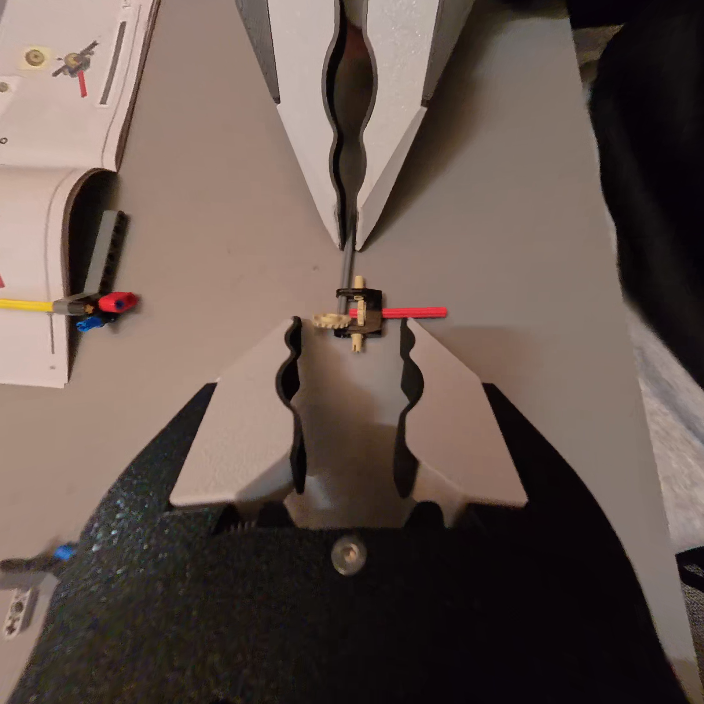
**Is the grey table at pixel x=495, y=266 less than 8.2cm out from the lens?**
no

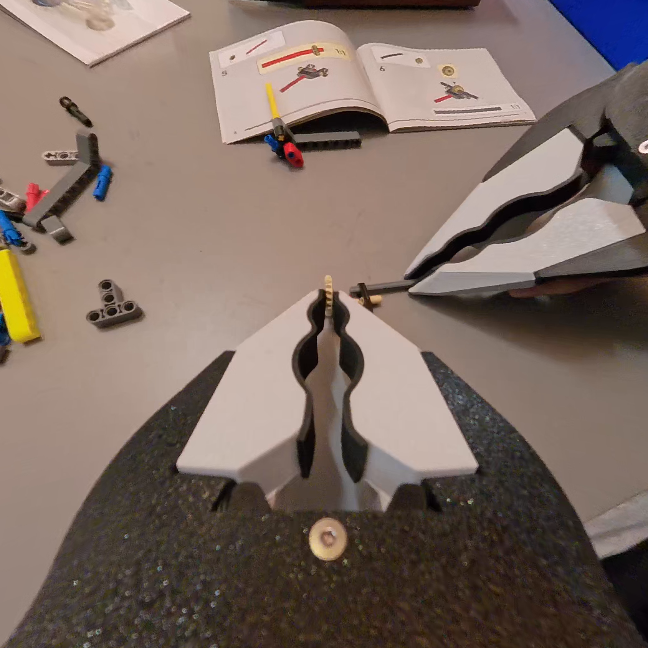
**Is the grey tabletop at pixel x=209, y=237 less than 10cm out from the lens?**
no

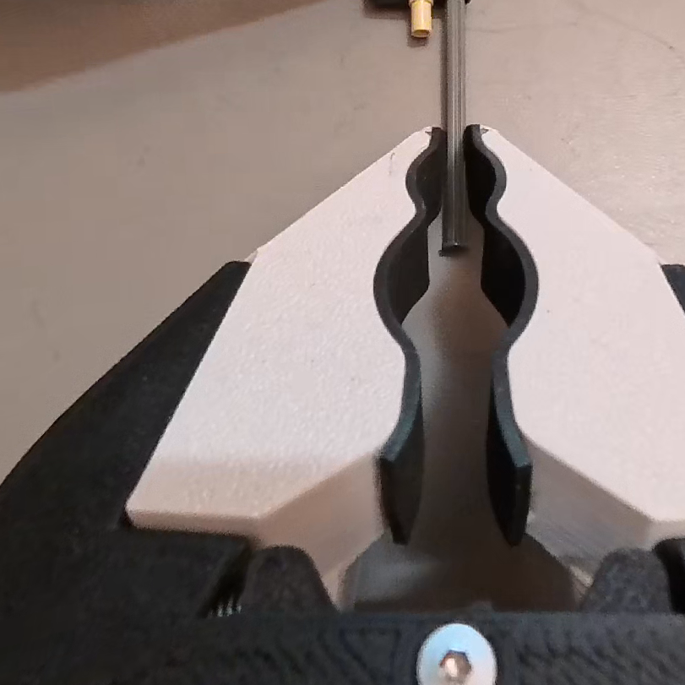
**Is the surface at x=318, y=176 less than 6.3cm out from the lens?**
no

